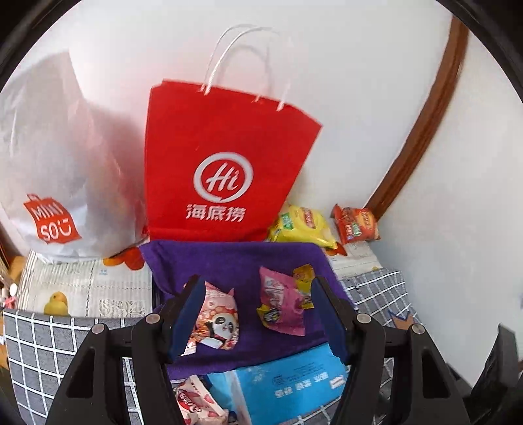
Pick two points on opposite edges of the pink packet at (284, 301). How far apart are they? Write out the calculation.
Physical size ≈ 6.2 cm
Edges: (260, 300), (301, 302)
Apparent size = √((301 − 260)² + (302 − 300)²) = 41 px
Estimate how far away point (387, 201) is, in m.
0.610
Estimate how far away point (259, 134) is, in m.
0.243
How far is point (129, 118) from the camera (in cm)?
24.8
